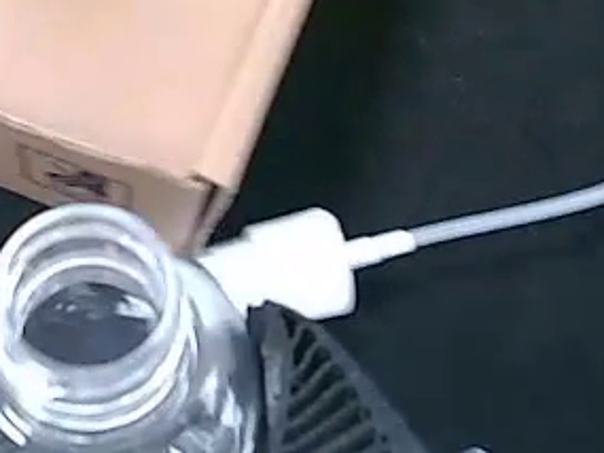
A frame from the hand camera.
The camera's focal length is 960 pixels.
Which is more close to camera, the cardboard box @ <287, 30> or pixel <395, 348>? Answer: the cardboard box @ <287, 30>
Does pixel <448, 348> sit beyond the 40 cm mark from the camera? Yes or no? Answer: no
